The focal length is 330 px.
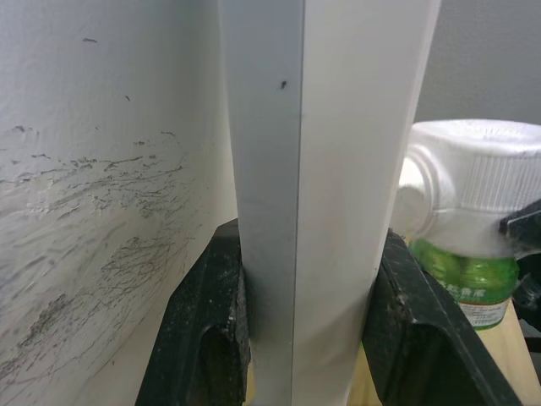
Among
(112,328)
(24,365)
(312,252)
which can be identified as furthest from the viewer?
(112,328)

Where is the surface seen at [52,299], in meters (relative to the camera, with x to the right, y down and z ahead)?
(-0.057, 0.026, 0.089)

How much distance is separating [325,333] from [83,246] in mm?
70

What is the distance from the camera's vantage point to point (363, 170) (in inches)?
2.22

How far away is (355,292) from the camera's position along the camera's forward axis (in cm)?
6.7

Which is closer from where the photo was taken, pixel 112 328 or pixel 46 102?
pixel 46 102

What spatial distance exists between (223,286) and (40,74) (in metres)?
0.060

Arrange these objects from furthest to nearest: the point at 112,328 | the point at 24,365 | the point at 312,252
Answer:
1. the point at 112,328
2. the point at 24,365
3. the point at 312,252

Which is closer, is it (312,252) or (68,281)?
(312,252)

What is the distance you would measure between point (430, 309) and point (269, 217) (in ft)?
0.109

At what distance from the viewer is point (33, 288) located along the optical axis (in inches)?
3.23

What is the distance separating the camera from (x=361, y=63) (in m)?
0.051

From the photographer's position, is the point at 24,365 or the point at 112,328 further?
the point at 112,328

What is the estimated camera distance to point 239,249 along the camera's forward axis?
2.85 inches

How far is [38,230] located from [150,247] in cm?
4.6

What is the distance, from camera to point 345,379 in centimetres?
8.3

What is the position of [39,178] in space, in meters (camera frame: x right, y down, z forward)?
(-0.053, -0.005, 0.077)

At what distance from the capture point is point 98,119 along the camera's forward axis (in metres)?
0.089

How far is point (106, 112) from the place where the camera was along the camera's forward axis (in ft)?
0.298

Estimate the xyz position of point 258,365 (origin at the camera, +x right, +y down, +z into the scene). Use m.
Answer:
(-0.002, 0.042, 0.085)

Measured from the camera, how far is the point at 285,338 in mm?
74

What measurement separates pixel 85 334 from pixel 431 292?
10.0 cm

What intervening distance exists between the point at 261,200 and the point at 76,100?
0.186 feet
